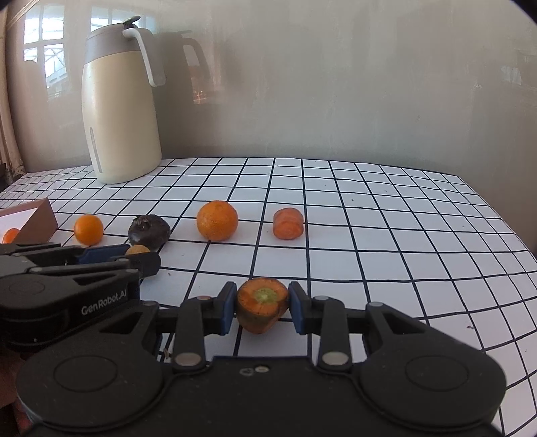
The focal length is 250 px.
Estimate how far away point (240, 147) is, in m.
0.46
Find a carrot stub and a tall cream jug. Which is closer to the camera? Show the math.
Carrot stub: pixel (262, 304), depth: about 12.4 cm
Tall cream jug: pixel (120, 111), depth: about 30.8 cm
Compare the depths: 12.4 < 30.8
Answer: carrot stub
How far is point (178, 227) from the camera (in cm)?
26.3
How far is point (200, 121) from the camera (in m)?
0.44
